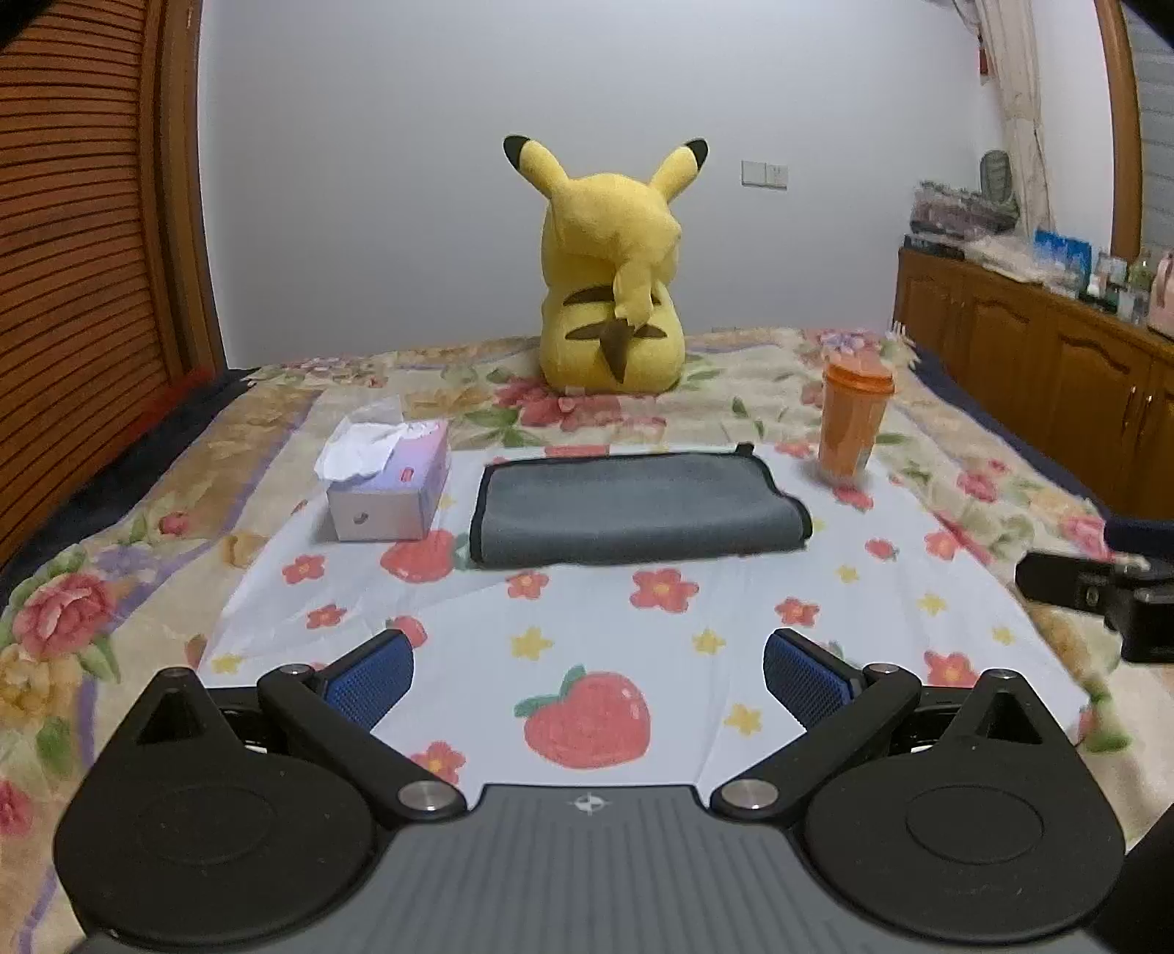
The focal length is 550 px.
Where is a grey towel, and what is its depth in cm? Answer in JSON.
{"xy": [637, 508], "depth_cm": 50.0}
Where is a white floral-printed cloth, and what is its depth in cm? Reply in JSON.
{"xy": [610, 632], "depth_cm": 37.9}
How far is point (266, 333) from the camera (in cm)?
163.3
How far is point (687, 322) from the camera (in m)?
1.80
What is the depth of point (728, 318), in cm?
180.2
